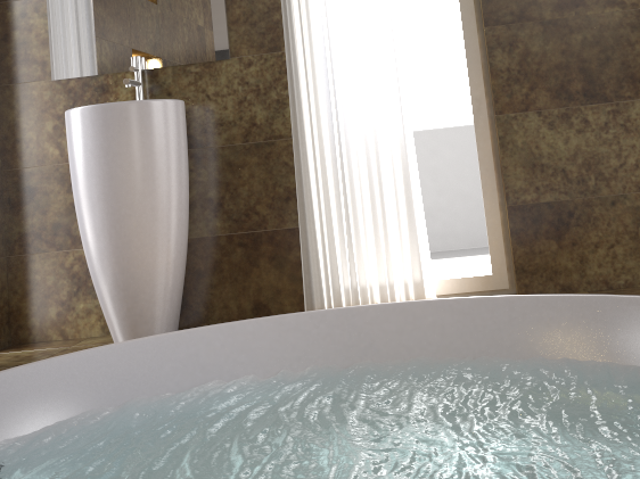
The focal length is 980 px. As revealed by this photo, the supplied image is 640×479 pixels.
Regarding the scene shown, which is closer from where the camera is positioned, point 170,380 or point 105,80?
point 170,380

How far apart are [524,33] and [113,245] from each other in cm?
178

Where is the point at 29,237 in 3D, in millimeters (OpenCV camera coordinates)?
(-1205, -19, 4210)

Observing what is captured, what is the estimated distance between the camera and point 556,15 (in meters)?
3.81

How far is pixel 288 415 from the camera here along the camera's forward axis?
2121mm

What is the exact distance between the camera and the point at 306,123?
3.98 m

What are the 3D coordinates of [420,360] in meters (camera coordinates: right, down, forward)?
(0.25, 0.29, 2.52)

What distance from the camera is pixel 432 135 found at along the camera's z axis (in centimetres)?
647

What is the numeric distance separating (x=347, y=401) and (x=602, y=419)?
1.84 feet

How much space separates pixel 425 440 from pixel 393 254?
217 cm

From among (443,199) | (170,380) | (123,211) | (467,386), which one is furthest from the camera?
(443,199)

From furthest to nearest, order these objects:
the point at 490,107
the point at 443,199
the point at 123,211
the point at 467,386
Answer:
the point at 443,199, the point at 490,107, the point at 123,211, the point at 467,386

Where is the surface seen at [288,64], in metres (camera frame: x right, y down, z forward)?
(-0.13, -0.70, 3.94)

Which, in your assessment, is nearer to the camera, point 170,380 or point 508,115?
point 170,380

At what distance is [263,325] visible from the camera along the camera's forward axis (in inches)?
104

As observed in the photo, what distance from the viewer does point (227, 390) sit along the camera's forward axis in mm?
2412

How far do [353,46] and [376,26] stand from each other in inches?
4.8

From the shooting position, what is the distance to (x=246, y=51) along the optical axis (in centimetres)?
401

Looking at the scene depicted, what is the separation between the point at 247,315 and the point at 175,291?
0.35 meters

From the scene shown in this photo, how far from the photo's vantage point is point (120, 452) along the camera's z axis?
1979 millimetres

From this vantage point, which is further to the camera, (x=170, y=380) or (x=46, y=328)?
(x=46, y=328)

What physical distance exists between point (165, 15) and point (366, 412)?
2.45 metres

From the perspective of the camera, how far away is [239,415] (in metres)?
2.19
